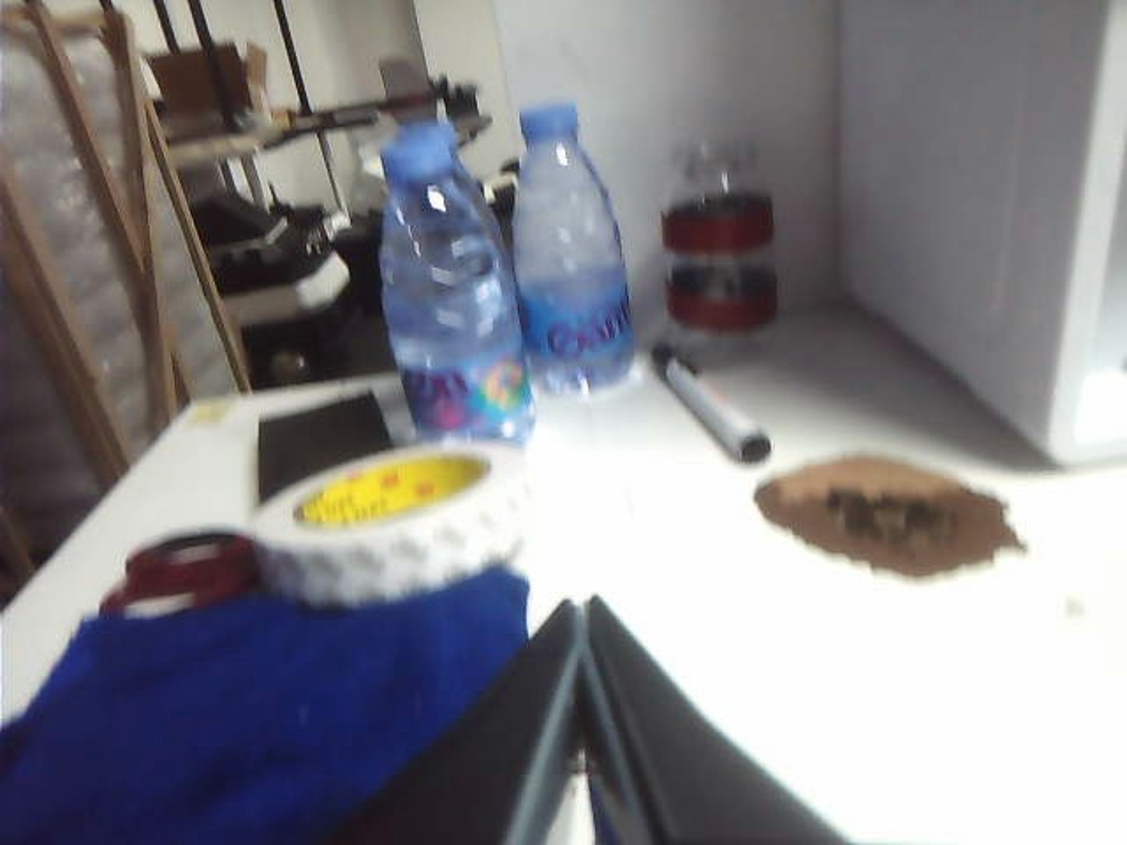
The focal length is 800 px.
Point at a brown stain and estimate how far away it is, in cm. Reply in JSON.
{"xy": [964, 529], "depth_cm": 31.9}
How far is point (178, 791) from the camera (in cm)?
24.4
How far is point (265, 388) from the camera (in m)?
2.381
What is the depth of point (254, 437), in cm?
51.6
